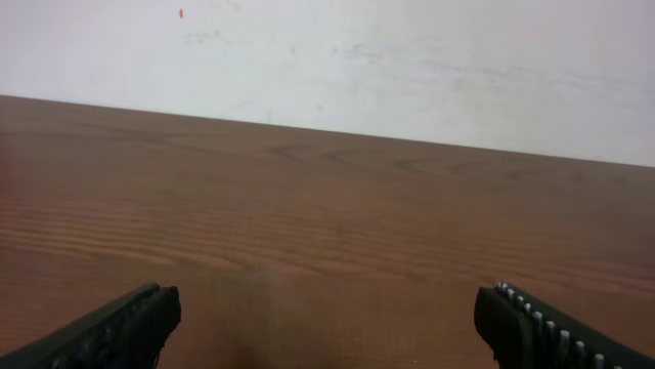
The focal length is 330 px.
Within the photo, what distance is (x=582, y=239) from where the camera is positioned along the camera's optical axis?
428mm

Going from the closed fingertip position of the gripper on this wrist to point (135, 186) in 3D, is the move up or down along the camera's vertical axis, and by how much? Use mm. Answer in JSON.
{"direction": "up", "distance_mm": 32}

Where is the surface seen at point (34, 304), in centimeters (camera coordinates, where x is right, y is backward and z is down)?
(-23.1, -25.7, 9.4)

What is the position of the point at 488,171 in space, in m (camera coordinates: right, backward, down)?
(0.267, -0.557, -0.022)

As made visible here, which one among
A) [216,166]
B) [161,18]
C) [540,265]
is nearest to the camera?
[540,265]

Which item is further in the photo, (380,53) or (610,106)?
(610,106)

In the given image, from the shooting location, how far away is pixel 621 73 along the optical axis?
1.873ft

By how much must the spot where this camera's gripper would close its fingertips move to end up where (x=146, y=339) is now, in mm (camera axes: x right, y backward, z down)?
(-43, 16, 3)

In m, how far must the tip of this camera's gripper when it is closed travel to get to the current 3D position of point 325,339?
0.192

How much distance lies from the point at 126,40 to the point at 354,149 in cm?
40.1

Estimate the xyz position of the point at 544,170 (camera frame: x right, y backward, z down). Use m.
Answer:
(0.386, -0.592, -0.026)

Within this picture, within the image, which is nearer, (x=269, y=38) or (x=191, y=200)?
(x=191, y=200)

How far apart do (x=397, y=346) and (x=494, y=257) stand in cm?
17.7

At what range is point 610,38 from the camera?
0.542 m

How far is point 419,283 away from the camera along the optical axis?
0.329 meters

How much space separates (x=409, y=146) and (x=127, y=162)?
17.49 inches

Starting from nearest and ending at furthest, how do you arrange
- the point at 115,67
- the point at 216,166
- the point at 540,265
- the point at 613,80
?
1. the point at 540,265
2. the point at 216,166
3. the point at 115,67
4. the point at 613,80

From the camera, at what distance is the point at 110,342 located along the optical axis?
0.216ft

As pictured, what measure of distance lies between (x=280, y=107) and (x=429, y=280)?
384 mm

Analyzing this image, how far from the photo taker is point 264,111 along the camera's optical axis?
0.581 metres

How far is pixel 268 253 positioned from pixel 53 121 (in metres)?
0.436

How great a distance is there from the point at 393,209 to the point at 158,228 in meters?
0.274

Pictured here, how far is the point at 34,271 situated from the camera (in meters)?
0.282

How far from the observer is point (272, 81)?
1.823 feet

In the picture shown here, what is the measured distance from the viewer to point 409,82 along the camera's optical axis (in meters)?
0.565

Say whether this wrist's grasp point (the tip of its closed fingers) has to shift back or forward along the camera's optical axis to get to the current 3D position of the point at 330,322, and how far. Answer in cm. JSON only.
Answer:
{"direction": "forward", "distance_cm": 18.4}

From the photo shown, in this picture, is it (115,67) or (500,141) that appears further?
(500,141)
